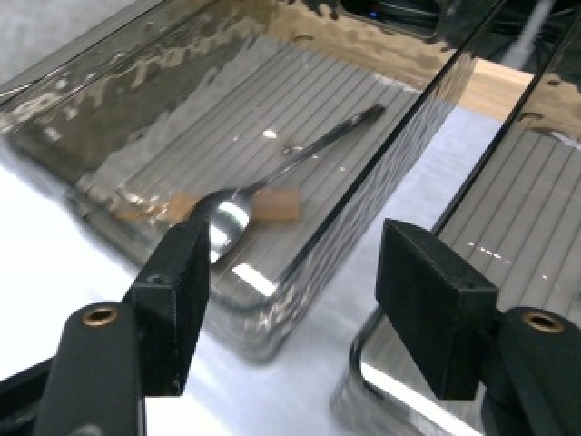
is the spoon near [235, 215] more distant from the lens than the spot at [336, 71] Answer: no
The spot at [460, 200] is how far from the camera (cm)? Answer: It's roughly 16.1 cm from the lens.
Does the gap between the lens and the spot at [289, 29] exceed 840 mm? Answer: no
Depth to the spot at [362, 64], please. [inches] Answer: 12.7 in.
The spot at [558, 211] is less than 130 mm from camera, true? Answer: no
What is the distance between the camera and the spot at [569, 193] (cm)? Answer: Around 25.3 cm.
